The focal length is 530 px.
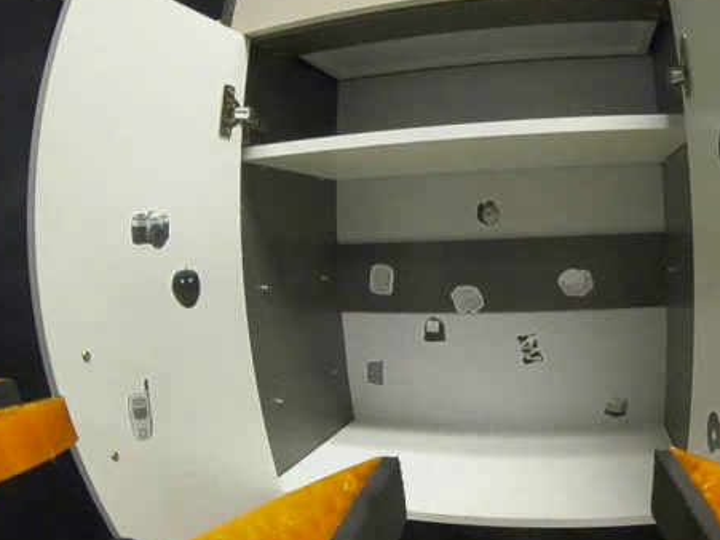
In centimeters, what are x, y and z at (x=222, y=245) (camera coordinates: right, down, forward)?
(-15.2, -2.7, 54.6)

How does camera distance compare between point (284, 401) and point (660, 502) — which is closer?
point (660, 502)

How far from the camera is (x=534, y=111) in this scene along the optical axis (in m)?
0.713

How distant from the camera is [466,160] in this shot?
2.057ft

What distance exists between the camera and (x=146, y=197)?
434 mm

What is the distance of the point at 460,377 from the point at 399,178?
0.380 metres

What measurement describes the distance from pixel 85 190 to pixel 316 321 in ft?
1.531

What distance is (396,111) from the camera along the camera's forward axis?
79.6cm

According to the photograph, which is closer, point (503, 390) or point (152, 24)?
point (152, 24)

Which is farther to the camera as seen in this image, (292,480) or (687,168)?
(292,480)

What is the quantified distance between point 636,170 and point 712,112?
1.308ft

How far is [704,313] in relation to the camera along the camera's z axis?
1.182ft

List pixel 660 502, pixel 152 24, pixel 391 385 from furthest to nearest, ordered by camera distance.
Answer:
pixel 391 385 > pixel 152 24 > pixel 660 502

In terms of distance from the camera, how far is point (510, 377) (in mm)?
779

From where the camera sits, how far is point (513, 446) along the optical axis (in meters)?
0.699

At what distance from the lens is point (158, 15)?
0.404 m

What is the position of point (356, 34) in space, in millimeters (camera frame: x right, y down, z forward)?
(-20, -311, 551)

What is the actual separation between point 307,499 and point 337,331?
719mm

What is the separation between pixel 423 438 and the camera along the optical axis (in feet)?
2.540

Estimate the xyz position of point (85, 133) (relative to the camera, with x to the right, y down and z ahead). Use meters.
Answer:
(-0.230, -0.112, 0.357)

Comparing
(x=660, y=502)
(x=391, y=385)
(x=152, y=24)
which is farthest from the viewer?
(x=391, y=385)

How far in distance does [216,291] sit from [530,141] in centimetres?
37.7

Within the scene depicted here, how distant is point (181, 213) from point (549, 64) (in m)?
0.590
